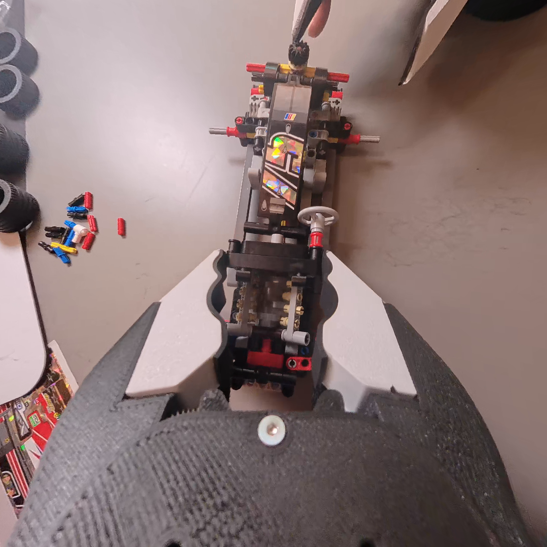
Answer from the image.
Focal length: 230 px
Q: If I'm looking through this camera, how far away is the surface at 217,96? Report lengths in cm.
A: 21.5 centimeters.
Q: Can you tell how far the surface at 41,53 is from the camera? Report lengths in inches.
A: 9.4 inches.
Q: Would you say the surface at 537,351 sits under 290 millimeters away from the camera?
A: Yes.
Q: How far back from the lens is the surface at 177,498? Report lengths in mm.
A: 41 millimeters.
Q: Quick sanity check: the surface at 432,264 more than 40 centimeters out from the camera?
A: No.
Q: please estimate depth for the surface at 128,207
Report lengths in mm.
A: 209 millimeters.
